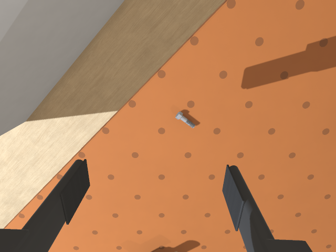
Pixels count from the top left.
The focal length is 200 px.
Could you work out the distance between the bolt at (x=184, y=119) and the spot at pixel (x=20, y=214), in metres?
About 0.310 m.

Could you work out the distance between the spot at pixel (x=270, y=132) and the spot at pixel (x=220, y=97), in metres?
About 0.090 m.

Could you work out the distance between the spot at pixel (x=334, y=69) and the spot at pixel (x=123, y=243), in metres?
About 0.412 m.

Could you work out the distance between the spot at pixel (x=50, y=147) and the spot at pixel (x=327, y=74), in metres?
About 1.111 m.

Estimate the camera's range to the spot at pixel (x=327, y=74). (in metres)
About 0.253 m.

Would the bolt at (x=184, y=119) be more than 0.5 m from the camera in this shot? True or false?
False.

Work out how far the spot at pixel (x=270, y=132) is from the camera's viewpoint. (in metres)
About 0.282 m.

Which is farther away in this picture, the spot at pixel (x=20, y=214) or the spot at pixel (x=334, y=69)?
The spot at pixel (x=20, y=214).

